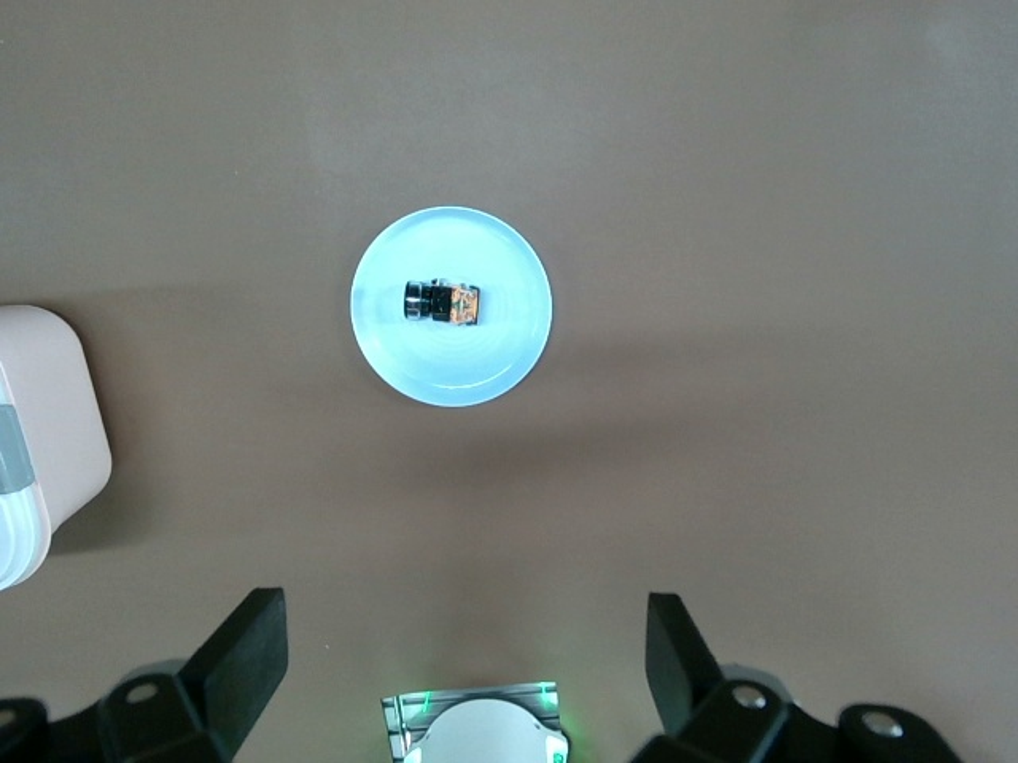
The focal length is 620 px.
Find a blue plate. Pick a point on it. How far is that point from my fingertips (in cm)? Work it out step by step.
Where the fingertips would meet: at (472, 608), depth ≈ 16.4 cm
Blue plate: at (442, 364), depth ≈ 59.1 cm
Forward = object depth − fingertip depth = 59.1 − 16.4 = 42.7 cm
Right of the fingertips ≈ -5.6 cm
Down from the fingertips ≈ -7.8 cm
Straight-line distance = √(forward² + right² + down²) = √(42.7² + (-5.6)² + (-7.8)²) = 43.8 cm
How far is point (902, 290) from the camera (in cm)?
58.5
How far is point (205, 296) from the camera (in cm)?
57.5
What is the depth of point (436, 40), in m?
0.526
